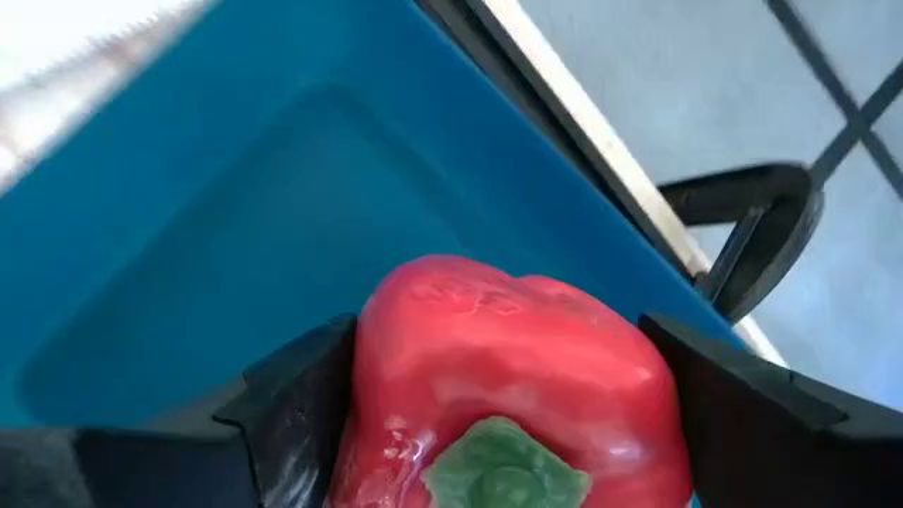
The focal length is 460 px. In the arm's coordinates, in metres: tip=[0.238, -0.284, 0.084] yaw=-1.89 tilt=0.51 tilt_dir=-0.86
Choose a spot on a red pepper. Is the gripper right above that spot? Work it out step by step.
Red pepper: pixel (515, 381)
Going straight down, the gripper lands at: (501, 335)
Gap right in the image ≈ -0.008 m (as if seen from straight overhead; perspective puts the point's pixel right of the landing spot)
Gap up in the image ≈ -0.006 m
Image right, in the arm's axes = (cos(yaw), sin(yaw)) = (cos(-1.89), sin(-1.89)) = (-0.314, -0.949)
Image up, in the arm's axes = (-sin(yaw), cos(yaw)) = (0.949, -0.314)
Move = gap right × image right + gap up × image up = -0.008 × (-0.314, -0.949) + (-0.006) × (0.949, -0.314) = (-0.003, 0.009) m
New position = tip + move = (0.238, -0.284) + (-0.003, 0.009) = (0.235, -0.275) m
Length of the move = √((-0.003)² + 0.009²) = 0.009 m
Lined up (within 0.02 m)? 0.009 < 0.02, so yes
